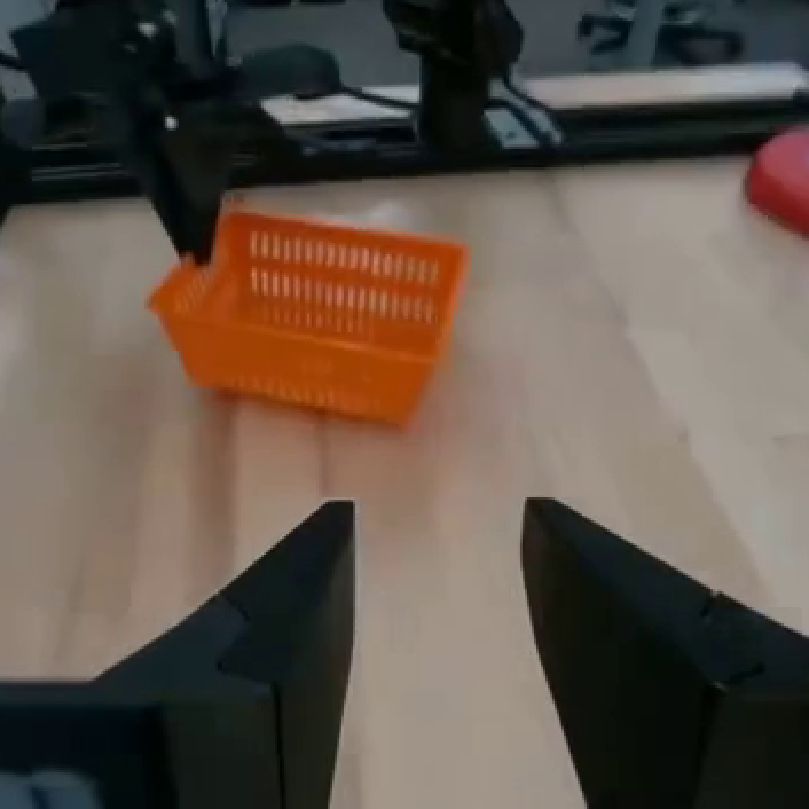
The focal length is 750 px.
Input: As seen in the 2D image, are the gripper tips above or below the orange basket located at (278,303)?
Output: Below
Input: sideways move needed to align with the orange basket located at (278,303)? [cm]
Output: 6.4 centimetres to the left
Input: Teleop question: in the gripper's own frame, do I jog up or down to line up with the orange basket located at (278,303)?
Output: Down
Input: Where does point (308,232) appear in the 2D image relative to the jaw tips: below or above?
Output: Above
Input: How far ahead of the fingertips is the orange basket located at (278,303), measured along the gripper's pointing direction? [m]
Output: Roughly 0.347 metres
